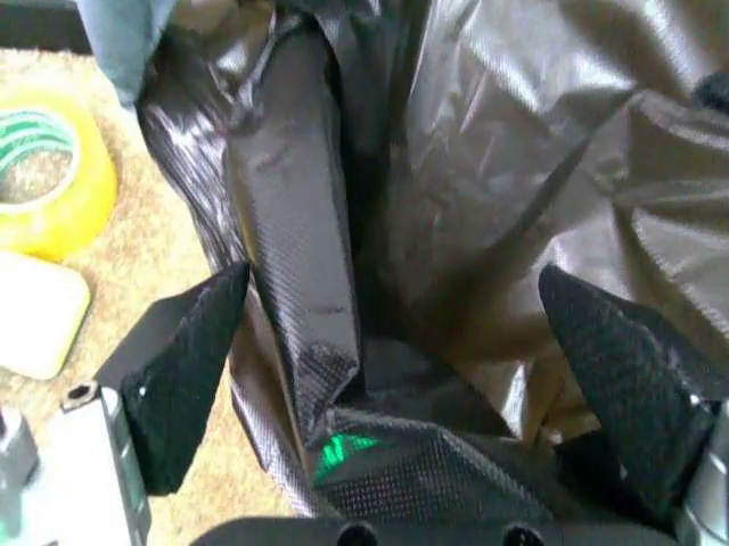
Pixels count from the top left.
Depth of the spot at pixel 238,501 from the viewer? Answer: 12.3in
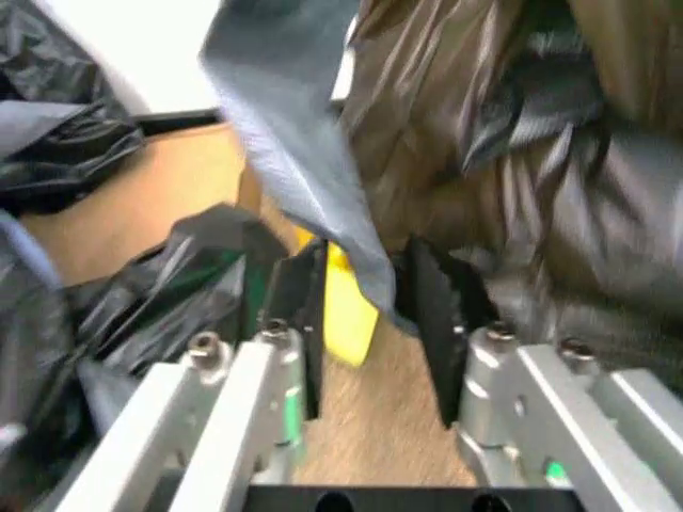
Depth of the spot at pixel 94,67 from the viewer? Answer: 16.6in
